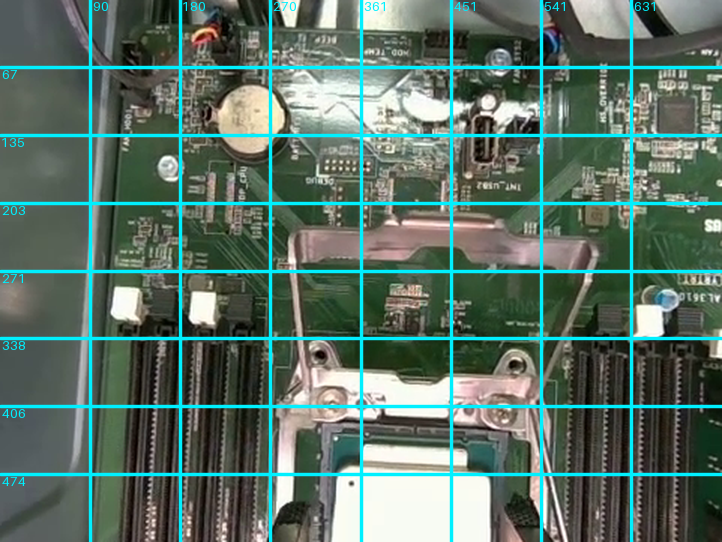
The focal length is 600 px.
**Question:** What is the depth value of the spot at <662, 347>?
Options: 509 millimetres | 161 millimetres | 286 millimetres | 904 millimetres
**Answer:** 161 millimetres

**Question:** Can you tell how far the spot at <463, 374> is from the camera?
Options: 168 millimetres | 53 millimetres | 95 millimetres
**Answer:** 168 millimetres

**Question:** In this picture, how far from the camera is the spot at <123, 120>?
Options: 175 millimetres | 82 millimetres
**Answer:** 175 millimetres

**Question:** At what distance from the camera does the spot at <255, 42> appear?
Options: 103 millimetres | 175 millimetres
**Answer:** 175 millimetres

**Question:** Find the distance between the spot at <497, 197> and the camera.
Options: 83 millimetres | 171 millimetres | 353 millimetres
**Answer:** 171 millimetres

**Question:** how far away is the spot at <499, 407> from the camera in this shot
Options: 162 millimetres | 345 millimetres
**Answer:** 162 millimetres

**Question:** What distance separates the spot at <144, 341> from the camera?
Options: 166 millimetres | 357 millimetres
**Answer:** 166 millimetres

